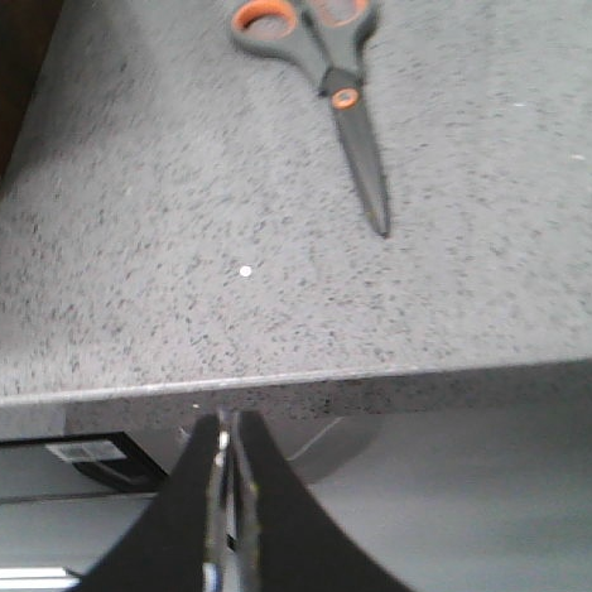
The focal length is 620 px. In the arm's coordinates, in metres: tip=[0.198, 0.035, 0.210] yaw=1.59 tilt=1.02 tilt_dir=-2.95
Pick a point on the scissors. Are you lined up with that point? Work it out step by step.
Scissors: pixel (319, 41)
Where the gripper would land if lowered vertically: (323, 571)
Offset right in the image: about 0.033 m
Offset up in the image: about 0.255 m
Image right, in the arm's axes = (cos(yaw), sin(yaw)) = (cos(1.59), sin(1.59)) = (-0.019, 1.000)
Image up, in the arm's axes = (-sin(yaw), cos(yaw)) = (-1.000, -0.019)
Move = offset right * image right + offset up * image up = 0.033 * (-0.019, 1.000) + 0.255 * (-1.000, -0.019) = (-0.256, 0.028) m
Goal = tip + move = (0.198, 0.035) + (-0.256, 0.028) = (-0.058, 0.063) m
Length of the move = sqrt((-0.256)^2 + 0.028^2) = 0.258 m
Lined up (within 0.02 m)? 0.258 >= 0.02, so no
